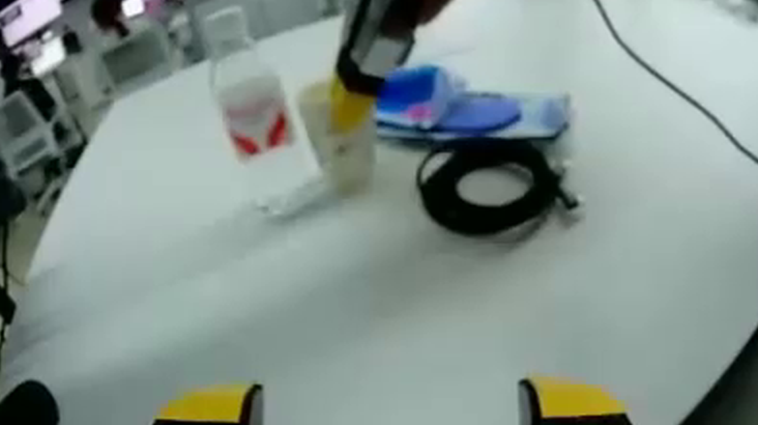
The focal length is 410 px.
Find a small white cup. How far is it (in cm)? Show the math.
Position in the image: (345, 155)
Edges: (313, 146), (374, 121)
Size in the image = √((374 − 313)² + (146 − 121)²) = 66 px
Real size ≈ 5.5 cm
Distance = focal length × real size / size in the image = 410 × 5.5 / 66 = 34.2 cm
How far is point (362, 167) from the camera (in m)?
0.35
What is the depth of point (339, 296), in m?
0.27
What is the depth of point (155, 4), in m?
2.65
